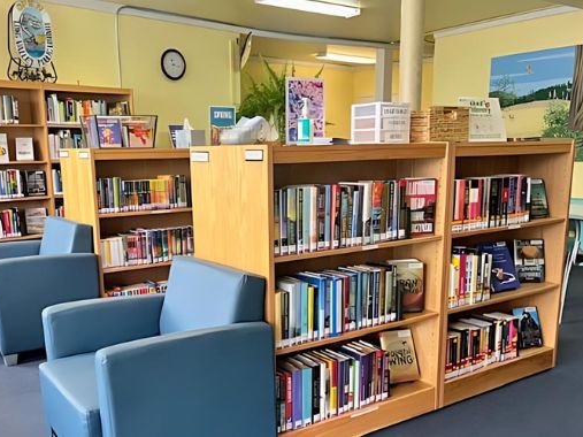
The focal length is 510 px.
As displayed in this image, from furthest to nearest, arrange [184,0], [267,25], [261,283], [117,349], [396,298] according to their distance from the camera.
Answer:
[267,25] → [184,0] → [396,298] → [261,283] → [117,349]

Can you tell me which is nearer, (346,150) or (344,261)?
(346,150)

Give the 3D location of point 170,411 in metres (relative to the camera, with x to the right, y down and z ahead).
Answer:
(-0.43, 0.68, 1.77)

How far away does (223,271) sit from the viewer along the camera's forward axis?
80.8 inches

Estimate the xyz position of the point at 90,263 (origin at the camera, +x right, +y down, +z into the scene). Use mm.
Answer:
(-1307, 295, 3242)

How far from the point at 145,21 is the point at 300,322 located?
4.86 meters

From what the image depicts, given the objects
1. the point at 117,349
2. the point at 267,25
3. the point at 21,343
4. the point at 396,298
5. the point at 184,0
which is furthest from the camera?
the point at 267,25

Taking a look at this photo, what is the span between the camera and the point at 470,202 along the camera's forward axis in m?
2.68

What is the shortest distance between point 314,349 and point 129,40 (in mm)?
4665

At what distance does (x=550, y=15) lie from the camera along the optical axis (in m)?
5.99

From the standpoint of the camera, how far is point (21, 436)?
7.51 feet

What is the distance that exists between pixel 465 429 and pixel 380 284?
805 millimetres

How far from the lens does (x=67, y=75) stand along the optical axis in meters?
5.30

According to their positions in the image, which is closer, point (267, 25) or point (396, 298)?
point (396, 298)

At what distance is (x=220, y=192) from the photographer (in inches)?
87.4

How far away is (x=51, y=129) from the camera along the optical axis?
16.4 feet

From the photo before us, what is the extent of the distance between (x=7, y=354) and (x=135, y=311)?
1292mm

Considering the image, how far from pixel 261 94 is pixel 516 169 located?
3.98 metres

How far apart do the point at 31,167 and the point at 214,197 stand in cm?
362

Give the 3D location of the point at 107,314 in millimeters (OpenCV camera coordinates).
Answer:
(-838, 437, 2276)

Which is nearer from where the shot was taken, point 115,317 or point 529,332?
point 115,317

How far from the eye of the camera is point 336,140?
91.3 inches

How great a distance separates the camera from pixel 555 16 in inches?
234
